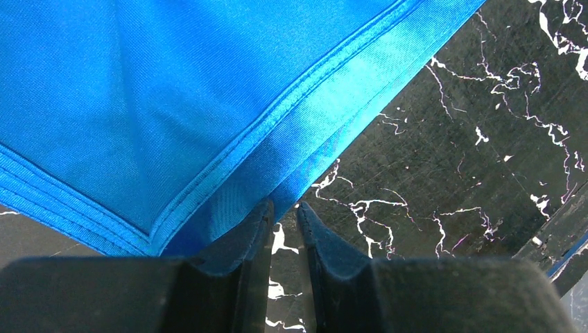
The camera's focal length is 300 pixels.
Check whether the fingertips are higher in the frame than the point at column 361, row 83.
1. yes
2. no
2
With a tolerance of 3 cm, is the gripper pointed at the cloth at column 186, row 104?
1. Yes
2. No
2
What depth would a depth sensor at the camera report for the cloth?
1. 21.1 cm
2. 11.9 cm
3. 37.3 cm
2
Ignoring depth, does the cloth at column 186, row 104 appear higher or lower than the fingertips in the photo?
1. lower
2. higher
2
